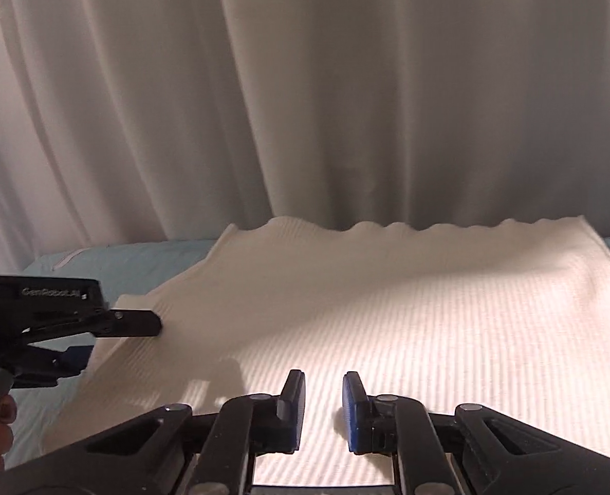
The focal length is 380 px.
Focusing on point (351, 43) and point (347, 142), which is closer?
point (351, 43)

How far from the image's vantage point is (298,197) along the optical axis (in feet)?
1.42

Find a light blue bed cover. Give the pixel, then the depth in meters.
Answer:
[122, 256], 0.445 meters

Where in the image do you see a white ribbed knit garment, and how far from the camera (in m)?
(420, 333), 0.202 m

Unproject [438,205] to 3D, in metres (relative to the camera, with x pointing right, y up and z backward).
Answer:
(0.147, 0.049, -0.412)

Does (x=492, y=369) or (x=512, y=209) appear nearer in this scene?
(x=492, y=369)

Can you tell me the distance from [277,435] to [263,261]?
242mm

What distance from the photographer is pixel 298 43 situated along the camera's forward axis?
0.35 m

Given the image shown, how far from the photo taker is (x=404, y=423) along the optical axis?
0.08 m

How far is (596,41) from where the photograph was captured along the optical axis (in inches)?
10.21

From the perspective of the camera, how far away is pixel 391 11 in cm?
31.7

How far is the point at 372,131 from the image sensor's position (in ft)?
1.29

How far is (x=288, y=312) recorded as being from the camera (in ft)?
0.82

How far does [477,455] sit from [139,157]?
0.49 metres

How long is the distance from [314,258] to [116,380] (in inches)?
6.94

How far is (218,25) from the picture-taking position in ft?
1.20

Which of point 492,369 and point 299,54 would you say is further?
point 299,54

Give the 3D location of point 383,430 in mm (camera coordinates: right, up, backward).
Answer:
(19, -45, -86)

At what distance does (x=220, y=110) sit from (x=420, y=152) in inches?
8.95
